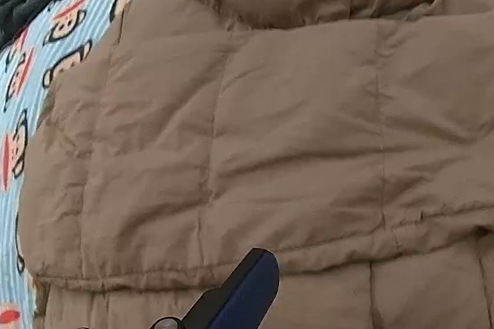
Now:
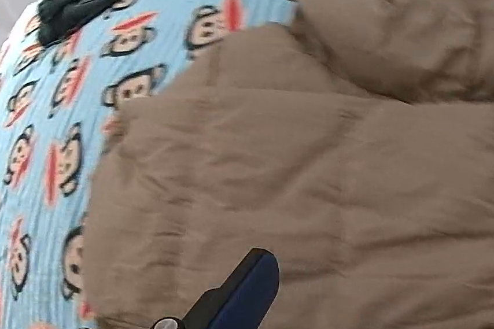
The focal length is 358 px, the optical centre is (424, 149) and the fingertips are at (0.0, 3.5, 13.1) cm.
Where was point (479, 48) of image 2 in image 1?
out of view
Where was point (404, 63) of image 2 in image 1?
out of view
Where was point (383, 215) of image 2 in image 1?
[247, 140]
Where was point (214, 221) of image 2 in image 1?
[107, 166]
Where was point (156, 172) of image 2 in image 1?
[70, 132]
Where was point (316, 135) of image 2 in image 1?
[194, 71]
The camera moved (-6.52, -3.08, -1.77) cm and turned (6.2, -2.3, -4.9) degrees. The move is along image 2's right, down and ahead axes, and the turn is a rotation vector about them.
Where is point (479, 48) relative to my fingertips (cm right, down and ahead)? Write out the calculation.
Same point in image 1: out of view, so can't triangulate
Estimated depth ≈ 25.5 cm
Right of the camera ≈ 4.1 cm
Down from the camera ≈ -7.4 cm
From the fingertips = (right, down, depth) − fingertips = (4.1, -7.4, 25.5) − (0.0, 3.5, 13.1) = (4.1, -10.9, 12.4) cm
Between the fingers? no
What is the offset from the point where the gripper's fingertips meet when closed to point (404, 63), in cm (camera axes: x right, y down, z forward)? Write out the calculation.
Same point in image 1: out of view, so can't triangulate
Estimated depth ≈ 24.2 cm
Right of the camera = (x − centre x) × depth ÷ focal length = (404 − 424) × 24.2 ÷ 358 = -1.4 cm
Down from the camera = (y − centre y) × depth ÷ focal length = (63 − 149) × 24.2 ÷ 358 = -5.8 cm
From the fingertips = (right, down, depth) − fingertips = (-1.4, -5.8, 24.2) − (0.0, 3.5, 13.1) = (-1.4, -9.3, 11.1) cm
Between the fingers? no
